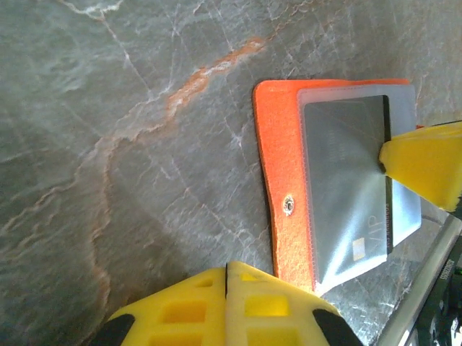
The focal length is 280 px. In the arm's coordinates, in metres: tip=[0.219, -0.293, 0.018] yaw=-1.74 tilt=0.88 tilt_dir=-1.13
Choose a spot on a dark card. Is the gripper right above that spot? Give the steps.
Dark card: pixel (346, 180)
Where the gripper would land: (219, 274)
Gap right in the picture ≈ 0.072 m
Gap up in the picture ≈ 0.031 m
Picture right, in the arm's axes = (cos(yaw), sin(yaw)) = (cos(-1.74), sin(-1.74)) = (-0.168, -0.986)
Picture up, in the arm's axes = (-sin(yaw), cos(yaw)) = (0.986, -0.168)
Move = gap right * picture right + gap up * picture up = 0.072 * (-0.168, -0.986) + 0.031 * (0.986, -0.168) = (0.018, -0.076) m
New position = tip + move = (0.219, -0.293) + (0.018, -0.076) = (0.237, -0.369) m
Distance to move = sqrt(0.018^2 + (-0.076)^2) = 0.078 m
Lined up (within 0.02 m)? 0.078 >= 0.02, so no
